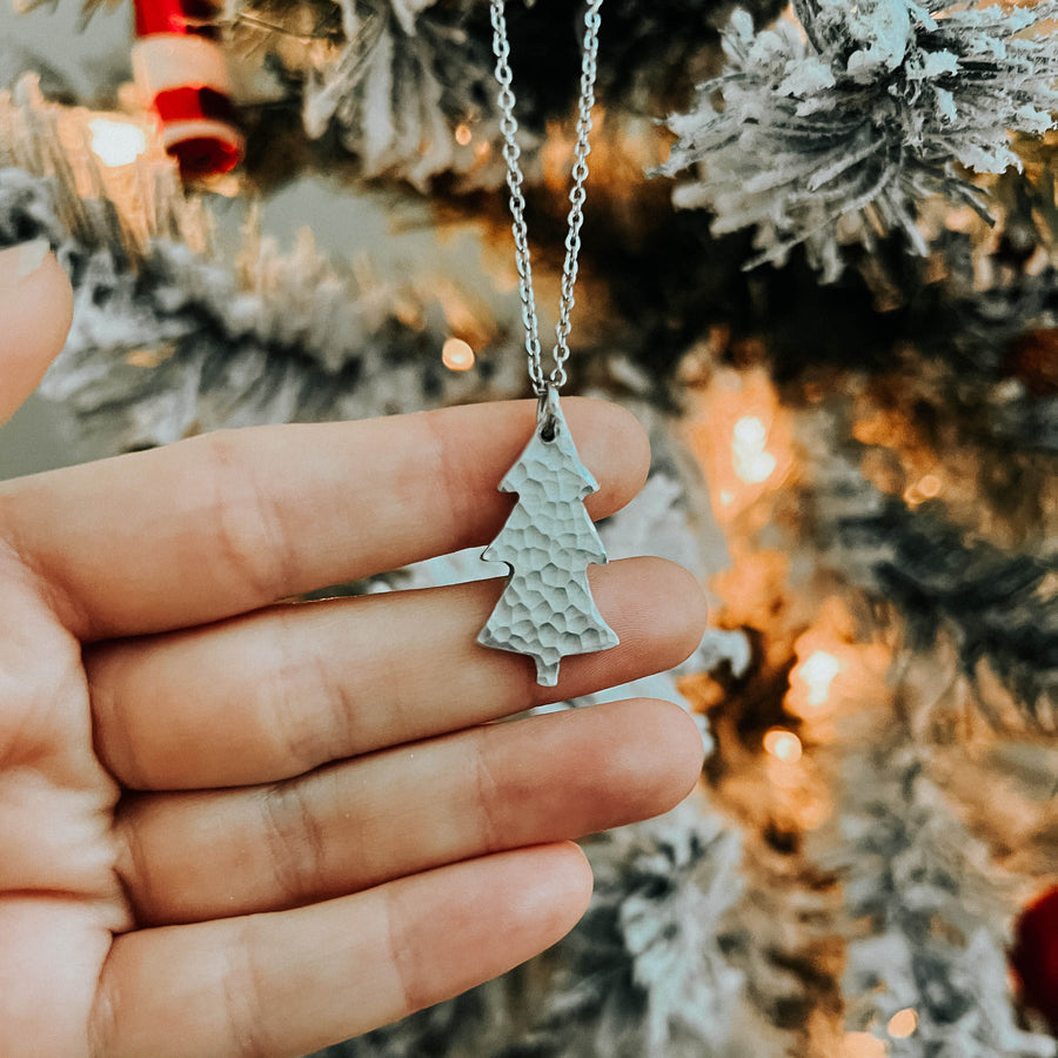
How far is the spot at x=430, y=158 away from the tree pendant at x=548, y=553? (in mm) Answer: 53 mm
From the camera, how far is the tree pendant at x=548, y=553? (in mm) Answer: 127 mm
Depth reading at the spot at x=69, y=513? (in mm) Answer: 122 mm
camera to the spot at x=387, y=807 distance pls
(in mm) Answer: 126 mm
